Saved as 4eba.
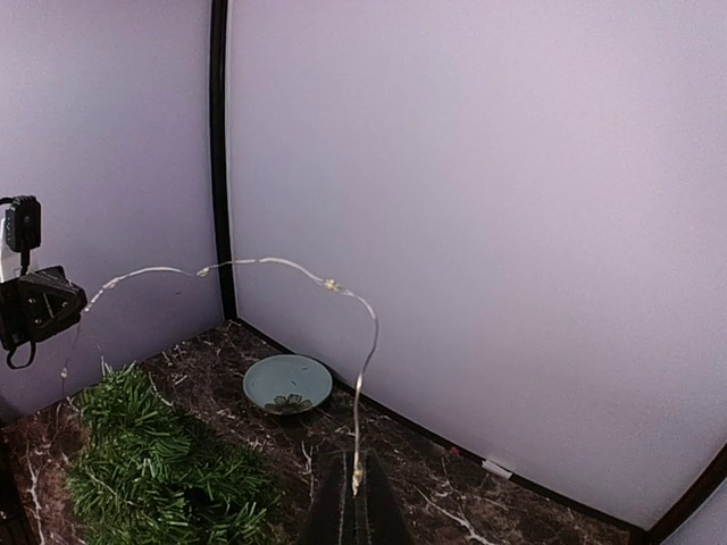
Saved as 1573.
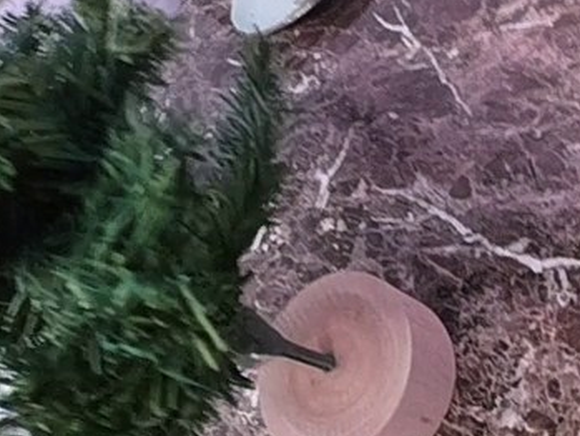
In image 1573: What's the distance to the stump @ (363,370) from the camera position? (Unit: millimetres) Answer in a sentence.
I'd estimate 285 millimeters.
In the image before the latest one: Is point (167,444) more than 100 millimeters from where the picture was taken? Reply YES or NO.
YES
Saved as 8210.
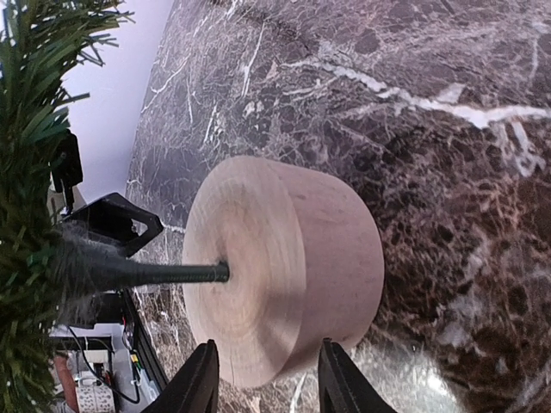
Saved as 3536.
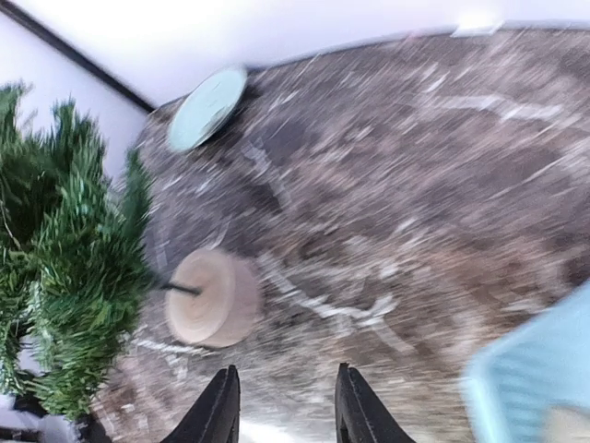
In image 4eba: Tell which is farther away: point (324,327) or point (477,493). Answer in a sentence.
Point (324,327) sits farther back.
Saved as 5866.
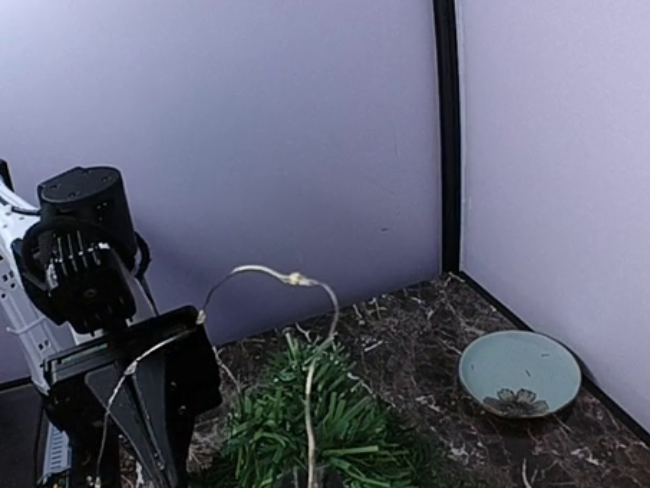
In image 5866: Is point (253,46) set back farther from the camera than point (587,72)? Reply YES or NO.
YES
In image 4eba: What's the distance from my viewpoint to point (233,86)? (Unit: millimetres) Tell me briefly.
Depth: 830 millimeters.
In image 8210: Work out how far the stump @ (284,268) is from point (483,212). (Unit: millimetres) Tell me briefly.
Around 76 millimeters, point to point.
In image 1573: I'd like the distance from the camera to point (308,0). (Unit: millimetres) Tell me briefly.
Close to 565 millimeters.
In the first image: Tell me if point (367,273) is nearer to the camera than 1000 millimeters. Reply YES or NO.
YES
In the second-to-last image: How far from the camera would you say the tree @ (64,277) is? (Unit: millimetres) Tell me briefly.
Depth: 172 millimeters.
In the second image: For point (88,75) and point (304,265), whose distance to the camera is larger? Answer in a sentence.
Point (304,265) lies farther out.
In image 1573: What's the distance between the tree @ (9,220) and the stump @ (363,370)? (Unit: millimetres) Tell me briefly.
Looks like 199 millimeters.
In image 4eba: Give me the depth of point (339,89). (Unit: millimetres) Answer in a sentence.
The camera is 650 millimeters from point (339,89).
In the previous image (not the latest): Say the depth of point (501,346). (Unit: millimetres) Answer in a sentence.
It's 141 millimeters away.
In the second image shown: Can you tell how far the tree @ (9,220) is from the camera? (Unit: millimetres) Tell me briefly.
142 millimeters.
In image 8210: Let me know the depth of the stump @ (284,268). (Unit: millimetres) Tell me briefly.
101 millimeters or so.
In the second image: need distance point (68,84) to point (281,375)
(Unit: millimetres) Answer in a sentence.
The distance is about 224 millimeters.
